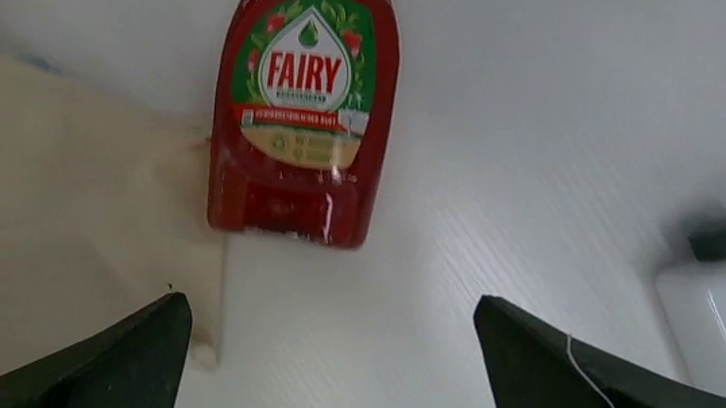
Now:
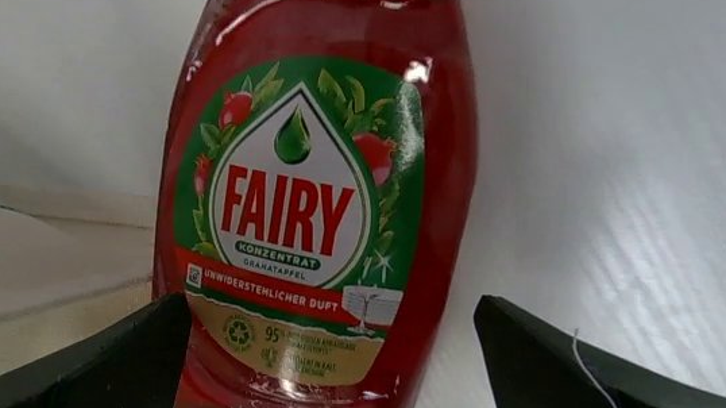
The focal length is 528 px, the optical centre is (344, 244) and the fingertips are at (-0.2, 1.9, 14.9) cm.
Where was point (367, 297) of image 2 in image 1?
[350, 116]
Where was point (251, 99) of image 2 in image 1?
[284, 17]
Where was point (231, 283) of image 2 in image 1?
[273, 116]
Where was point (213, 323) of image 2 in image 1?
[262, 141]
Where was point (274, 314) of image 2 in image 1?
[300, 129]
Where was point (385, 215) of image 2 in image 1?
[358, 72]
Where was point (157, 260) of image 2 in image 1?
[216, 118]
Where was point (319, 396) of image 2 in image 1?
[326, 177]
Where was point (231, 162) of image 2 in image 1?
[272, 50]
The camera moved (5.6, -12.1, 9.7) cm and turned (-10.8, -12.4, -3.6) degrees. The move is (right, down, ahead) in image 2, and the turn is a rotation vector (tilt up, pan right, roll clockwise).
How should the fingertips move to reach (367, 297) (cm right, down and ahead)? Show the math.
Same point in image 1: (350, 116)
Lens distortion: small
With the camera's turn undone = (350, 116) rotated by (10.8, 12.4, 3.6) degrees = (483, 3)
Parallax in y = 3 - 297 = -294 px
Pixels from centre = 3 - 244 = -241 px
Depth = (focal length × move down - pixels from centre × move ahead) / parallax = (528 × (-12.1) - (-241) × 9.7) / (-294) = (-6388.8 - (-2337.7)) / (-294) = -4051.1 / (-294) = 13.8 cm
Right of the camera = (x - centre x) × depth / focal length = (367 - 344) × 13.8 / 528 = 0.6 cm
Down from the camera = (y - centre y) × depth / focal length = (297 - 244) × 13.8 / 528 = 1.4 cm
Offset = (right, down, depth) - fingertips = (0.6, 1.4, 13.8) - (-0.2, 1.9, 14.9) = (0.8, -0.5, -1.1) cm
Between the fingers? maybe
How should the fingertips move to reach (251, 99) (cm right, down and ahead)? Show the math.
Same point in image 1: (284, 17)
Lens distortion: small
With the camera's turn undone = (284, 17) rotated by (10.8, 12.4, 3.6) degrees = (418, -114)
Parallax in y = -114 - 99 = -213 px
Pixels from centre = -114 - 244 = -358 px
Depth = (focal length × move down - pixels from centre × move ahead) / parallax = (528 × (-12.1) - (-358) × 9.7) / (-213) = (-6388.8 - (-3472.6)) / (-213) = -2916.2 / (-213) = 13.7 cm
Right of the camera = (x - centre x) × depth / focal length = (251 - 344) × 13.7 / 528 = -2.4 cm
Down from the camera = (y - centre y) × depth / focal length = (99 - 244) × 13.7 / 528 = -3.8 cm
Offset = (right, down, depth) - fingertips = (-2.4, -3.8, 13.7) - (-0.2, 1.9, 14.9) = (-2.2, -5.7, -1.2) cm
Between the fingers? no
